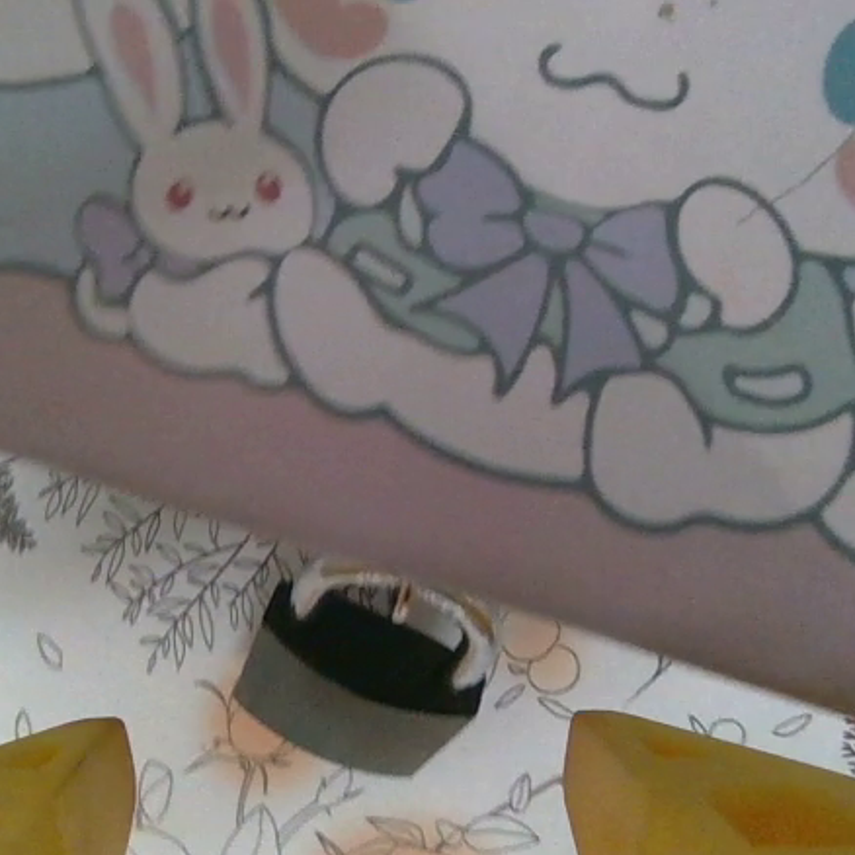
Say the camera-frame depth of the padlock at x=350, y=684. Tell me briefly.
It's 11.8 centimeters away.
